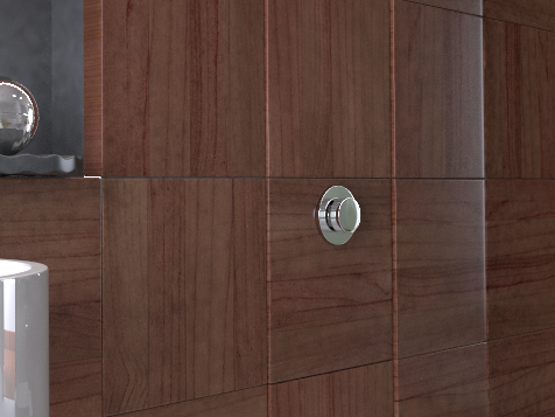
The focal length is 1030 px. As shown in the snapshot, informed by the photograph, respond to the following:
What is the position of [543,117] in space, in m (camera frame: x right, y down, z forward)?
(0.50, -0.17, 1.95)

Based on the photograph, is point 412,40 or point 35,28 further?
point 412,40

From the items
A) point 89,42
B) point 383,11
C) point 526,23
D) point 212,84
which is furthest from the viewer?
point 526,23

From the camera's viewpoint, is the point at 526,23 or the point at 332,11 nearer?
the point at 332,11

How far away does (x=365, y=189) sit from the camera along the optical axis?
177 centimetres

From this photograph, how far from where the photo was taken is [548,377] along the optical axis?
1956 millimetres

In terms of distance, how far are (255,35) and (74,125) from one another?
1.10ft

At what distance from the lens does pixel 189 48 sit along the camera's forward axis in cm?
148

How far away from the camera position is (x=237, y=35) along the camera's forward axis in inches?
61.0

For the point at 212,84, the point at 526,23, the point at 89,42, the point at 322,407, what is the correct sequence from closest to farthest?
1. the point at 89,42
2. the point at 212,84
3. the point at 322,407
4. the point at 526,23

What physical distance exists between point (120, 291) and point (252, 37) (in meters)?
0.45

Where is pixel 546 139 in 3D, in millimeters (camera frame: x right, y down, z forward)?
(504, -130, 1948)

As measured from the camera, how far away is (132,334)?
141 centimetres

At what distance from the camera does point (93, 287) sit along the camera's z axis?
1.36 m

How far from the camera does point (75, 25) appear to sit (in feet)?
4.61

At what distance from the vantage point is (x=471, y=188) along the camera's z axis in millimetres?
2000

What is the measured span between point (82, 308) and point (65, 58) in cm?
35

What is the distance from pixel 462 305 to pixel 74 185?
3.00 feet

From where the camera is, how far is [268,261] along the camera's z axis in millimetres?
1599

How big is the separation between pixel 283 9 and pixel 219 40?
0.15 meters

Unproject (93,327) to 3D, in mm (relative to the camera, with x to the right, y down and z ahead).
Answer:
(-241, 156, 1360)

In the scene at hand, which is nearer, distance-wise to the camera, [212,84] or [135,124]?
[135,124]

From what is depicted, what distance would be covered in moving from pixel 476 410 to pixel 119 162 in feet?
3.19
